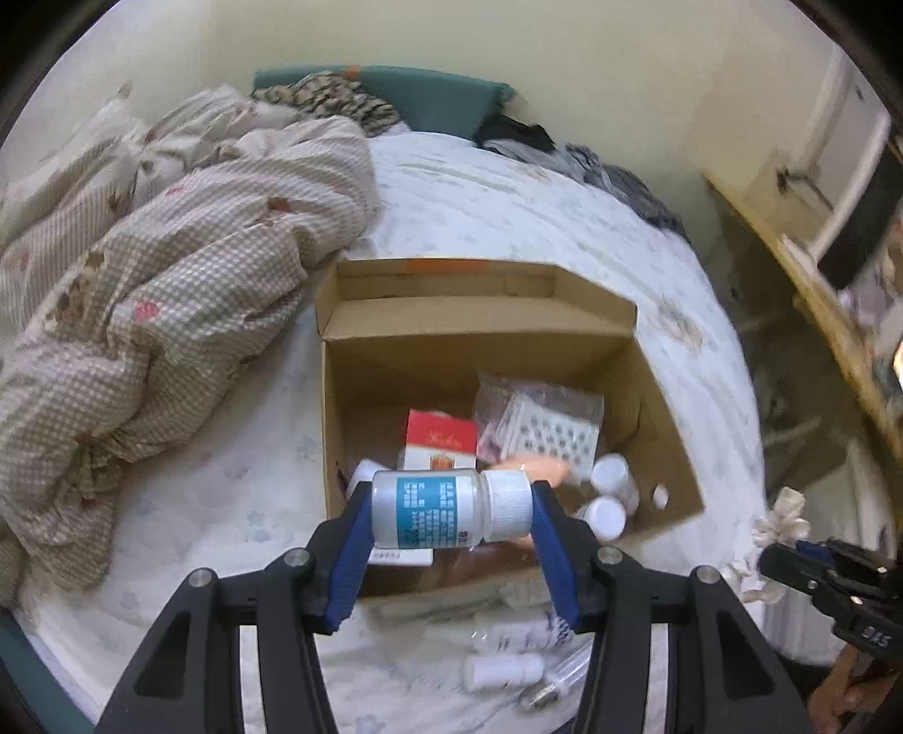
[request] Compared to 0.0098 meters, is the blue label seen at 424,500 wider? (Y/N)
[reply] Y
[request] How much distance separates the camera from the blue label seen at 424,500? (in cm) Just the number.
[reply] 11.4
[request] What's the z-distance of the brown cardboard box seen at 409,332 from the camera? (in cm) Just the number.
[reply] 25.4
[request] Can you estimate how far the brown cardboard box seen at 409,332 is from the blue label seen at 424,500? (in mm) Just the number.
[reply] 164
